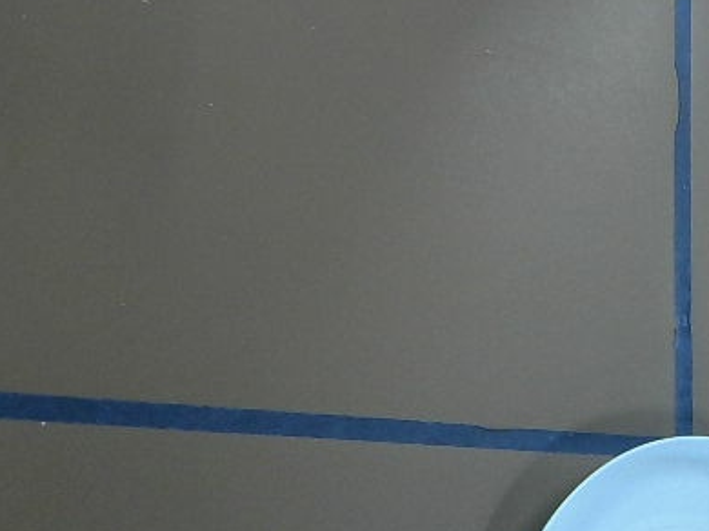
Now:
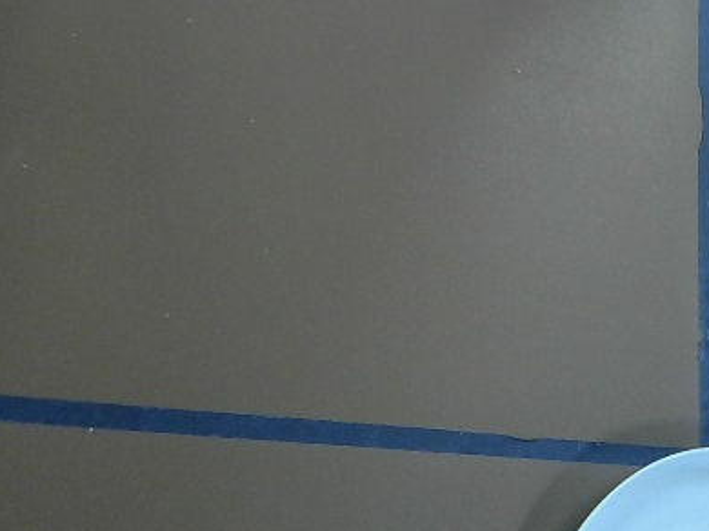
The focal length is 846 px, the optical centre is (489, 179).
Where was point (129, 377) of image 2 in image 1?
[83, 369]
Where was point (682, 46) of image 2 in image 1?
[658, 26]
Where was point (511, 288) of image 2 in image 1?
[481, 274]
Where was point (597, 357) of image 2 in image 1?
[569, 344]
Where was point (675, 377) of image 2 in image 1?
[650, 364]
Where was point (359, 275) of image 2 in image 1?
[322, 263]
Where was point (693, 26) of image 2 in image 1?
[670, 5]
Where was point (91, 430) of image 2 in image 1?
[43, 423]
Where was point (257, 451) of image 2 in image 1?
[216, 444]
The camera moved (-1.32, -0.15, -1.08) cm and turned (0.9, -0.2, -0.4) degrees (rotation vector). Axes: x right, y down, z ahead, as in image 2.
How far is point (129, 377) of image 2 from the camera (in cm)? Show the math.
Match in image 1: (83, 369)
Lens distortion: small
Corrected for the turn = (83, 369) rotated by (-0.9, 0.2, 0.4) degrees = (84, 380)
Disparity in x = 84 − 129 = -45 px
Pixels from centre = 84 − 489 = -405 px
Depth = (focal length × move right − pixels from centre × move ahead) ÷ disparity = (846 × (-1.32) − (-405) × (-1.08)) ÷ (-45) = (-1116.72 − 437.4) ÷ (-45) = -1554.12 ÷ (-45) = 34.5 cm
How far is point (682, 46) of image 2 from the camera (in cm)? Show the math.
Match in image 1: (658, 26)
Lens distortion: small
Corrected for the turn = (658, 26) rotated by (-0.9, 0.2, 0.4) degrees = (662, 41)
Disparity in x = 662 − 682 = -20 px
Pixels from centre = 662 − 489 = 173 px
Depth = (focal length × move right − pixels from centre × move ahead) ÷ disparity = (846 × (-1.32) − 173 × (-1.08)) ÷ (-20) = (-1116.72 − (-186.84)) ÷ (-20) = -929.88 ÷ (-20) = 46.5 cm
